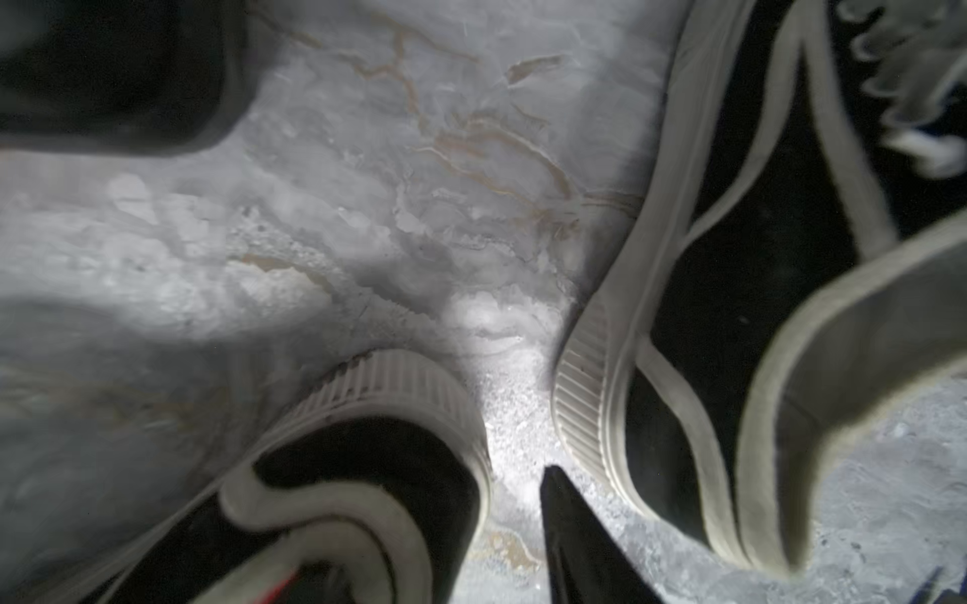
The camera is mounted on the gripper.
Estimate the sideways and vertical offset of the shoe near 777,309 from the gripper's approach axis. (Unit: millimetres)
Right: 77 mm and up: 47 mm.

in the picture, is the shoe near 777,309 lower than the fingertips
No.

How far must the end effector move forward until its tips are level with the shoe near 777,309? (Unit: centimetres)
Around 1.3 cm.

